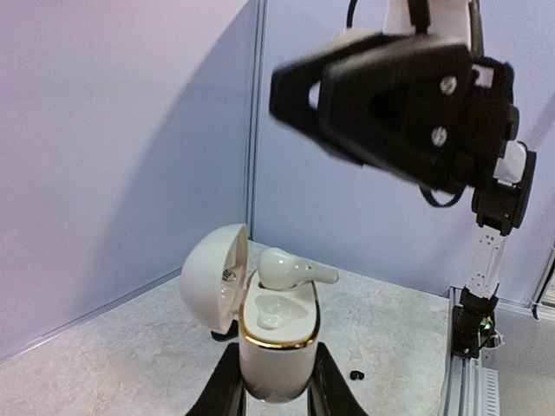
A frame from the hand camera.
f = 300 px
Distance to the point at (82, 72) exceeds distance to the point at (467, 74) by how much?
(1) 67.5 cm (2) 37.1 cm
2
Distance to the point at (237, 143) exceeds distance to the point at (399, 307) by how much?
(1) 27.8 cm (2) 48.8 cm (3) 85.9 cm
1
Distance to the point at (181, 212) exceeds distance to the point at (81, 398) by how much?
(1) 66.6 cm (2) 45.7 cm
2
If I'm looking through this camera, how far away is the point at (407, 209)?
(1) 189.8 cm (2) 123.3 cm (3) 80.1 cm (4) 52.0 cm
3
